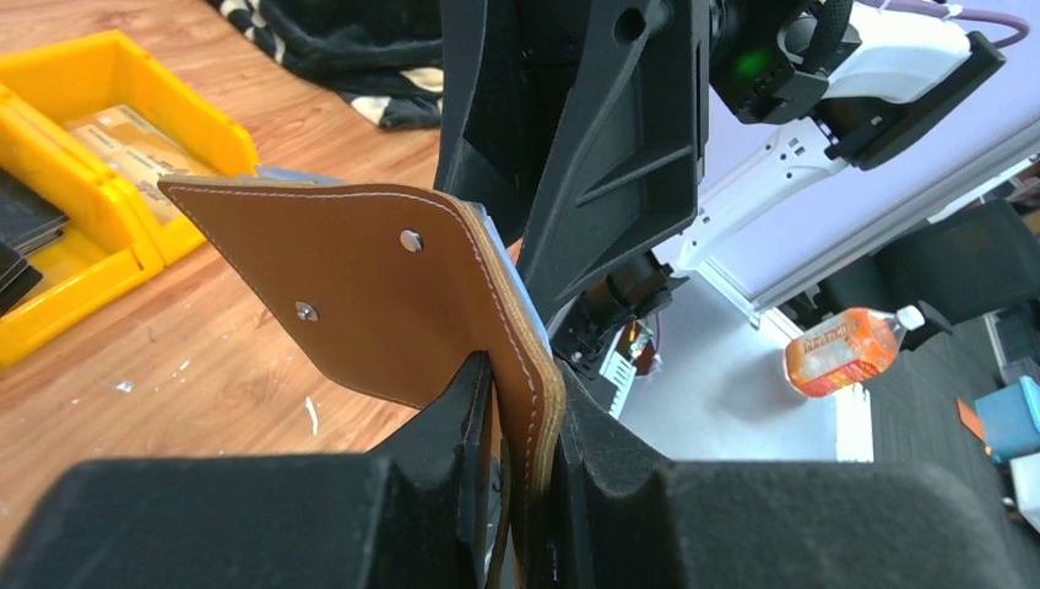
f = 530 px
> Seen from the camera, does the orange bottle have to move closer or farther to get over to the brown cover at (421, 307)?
Closer.
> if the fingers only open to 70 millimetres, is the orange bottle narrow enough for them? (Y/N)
N.
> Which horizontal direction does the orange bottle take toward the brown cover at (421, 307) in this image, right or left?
Left.
